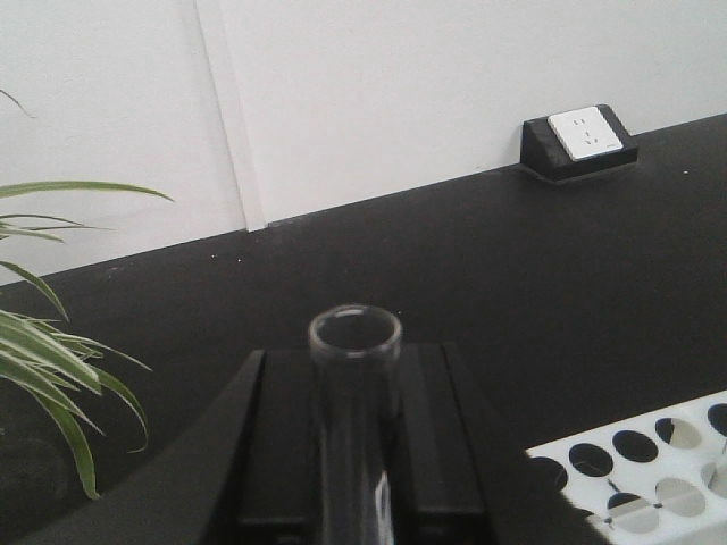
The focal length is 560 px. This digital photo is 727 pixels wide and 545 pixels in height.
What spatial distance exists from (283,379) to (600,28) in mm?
899

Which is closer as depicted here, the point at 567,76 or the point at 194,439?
the point at 194,439

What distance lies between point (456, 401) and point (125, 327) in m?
0.598

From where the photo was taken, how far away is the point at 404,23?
741mm

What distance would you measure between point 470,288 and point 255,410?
54.9cm

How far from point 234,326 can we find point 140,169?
0.848ft

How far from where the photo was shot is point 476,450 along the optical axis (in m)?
0.083

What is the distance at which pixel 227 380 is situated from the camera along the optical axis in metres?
0.536

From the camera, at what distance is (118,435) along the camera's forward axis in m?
0.492

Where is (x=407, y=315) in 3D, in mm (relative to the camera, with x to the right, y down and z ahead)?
(59, 71, 594)

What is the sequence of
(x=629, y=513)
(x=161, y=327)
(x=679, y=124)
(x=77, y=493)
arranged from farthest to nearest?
(x=679, y=124)
(x=161, y=327)
(x=77, y=493)
(x=629, y=513)

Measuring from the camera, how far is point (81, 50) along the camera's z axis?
637 mm

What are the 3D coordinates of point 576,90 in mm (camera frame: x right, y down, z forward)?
(348, -245, 873)

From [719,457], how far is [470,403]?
295 millimetres

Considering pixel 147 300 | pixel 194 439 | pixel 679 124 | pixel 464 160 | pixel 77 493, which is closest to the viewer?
pixel 194 439

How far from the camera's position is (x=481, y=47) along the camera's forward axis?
0.791 m

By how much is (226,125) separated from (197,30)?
0.118 m

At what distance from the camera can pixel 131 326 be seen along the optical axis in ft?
2.057

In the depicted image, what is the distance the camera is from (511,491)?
0.073 m

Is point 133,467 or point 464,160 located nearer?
point 133,467

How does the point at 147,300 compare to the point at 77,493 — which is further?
the point at 147,300

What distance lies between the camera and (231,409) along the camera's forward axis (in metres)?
0.091

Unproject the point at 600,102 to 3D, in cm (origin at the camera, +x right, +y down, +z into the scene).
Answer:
(39.6, -23.2, 89.8)
